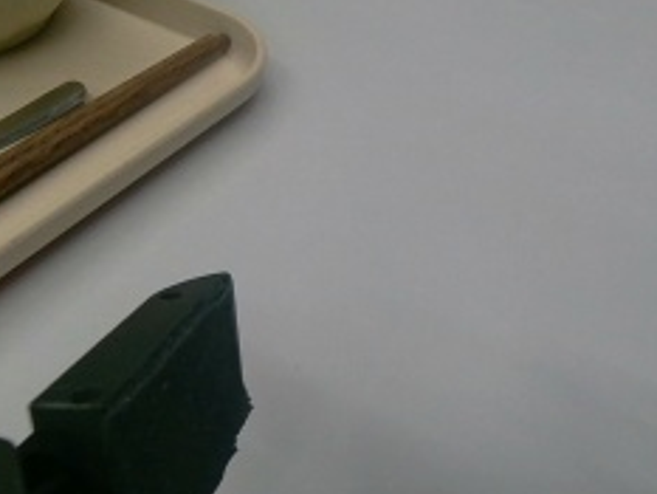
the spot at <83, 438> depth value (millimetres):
65
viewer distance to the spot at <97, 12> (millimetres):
252
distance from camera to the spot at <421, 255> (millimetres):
170
